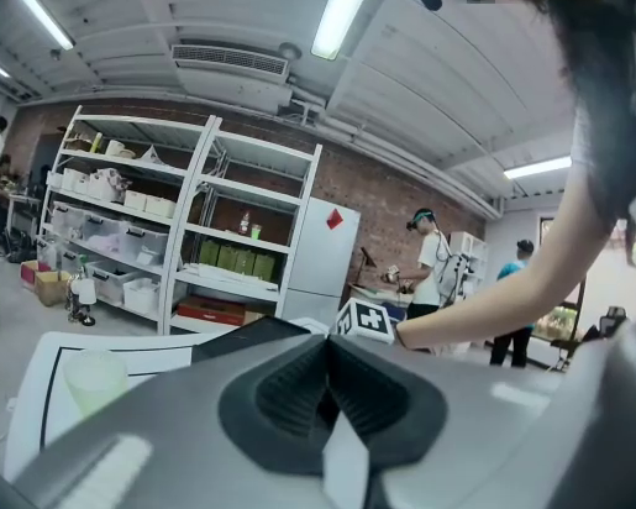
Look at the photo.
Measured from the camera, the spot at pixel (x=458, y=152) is 2.07 m away.
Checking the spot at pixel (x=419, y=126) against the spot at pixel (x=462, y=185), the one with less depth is the spot at pixel (x=419, y=126).
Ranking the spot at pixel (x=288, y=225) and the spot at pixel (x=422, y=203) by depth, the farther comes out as the spot at pixel (x=422, y=203).
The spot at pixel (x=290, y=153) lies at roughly 1.50 m from the camera.
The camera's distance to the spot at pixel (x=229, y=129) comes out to 1.92 m.
